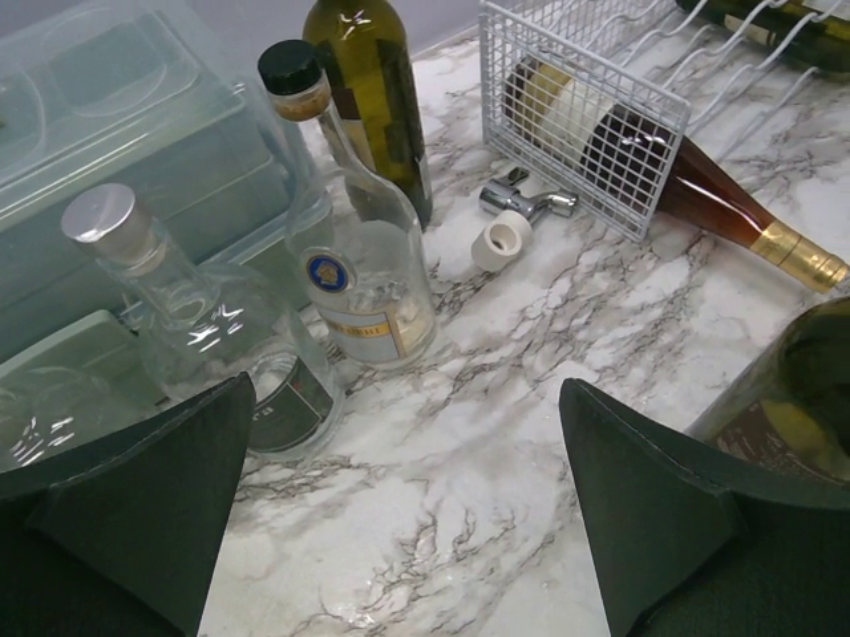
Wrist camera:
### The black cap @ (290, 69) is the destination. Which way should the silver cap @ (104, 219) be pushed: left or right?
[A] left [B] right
[B] right

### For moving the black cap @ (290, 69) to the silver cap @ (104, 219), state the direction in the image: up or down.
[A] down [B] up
[A] down

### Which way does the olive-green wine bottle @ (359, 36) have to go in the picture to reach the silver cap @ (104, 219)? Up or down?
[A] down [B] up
[A] down

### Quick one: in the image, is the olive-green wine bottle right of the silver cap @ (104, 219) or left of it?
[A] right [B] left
[A] right

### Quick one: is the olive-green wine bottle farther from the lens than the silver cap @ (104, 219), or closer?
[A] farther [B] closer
[A] farther

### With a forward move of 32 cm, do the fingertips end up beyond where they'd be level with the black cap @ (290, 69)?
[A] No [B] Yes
[B] Yes

